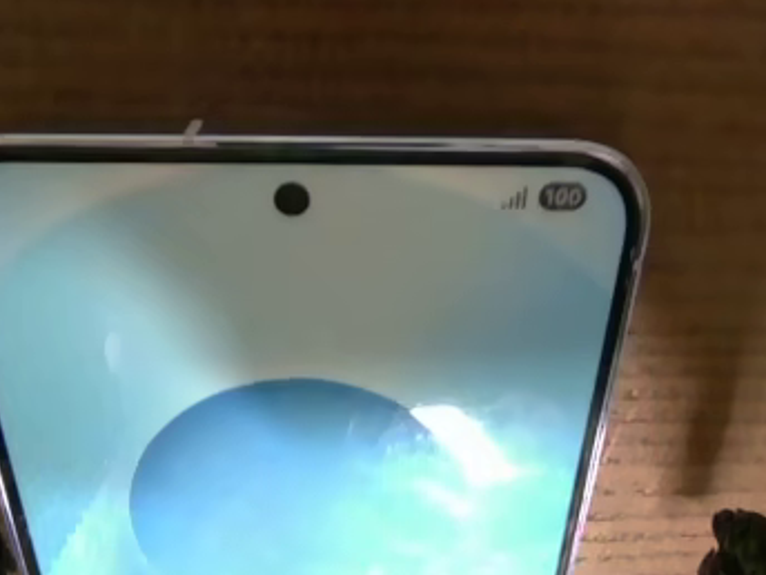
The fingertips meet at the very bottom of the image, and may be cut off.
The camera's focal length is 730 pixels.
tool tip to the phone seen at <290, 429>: 0.025m
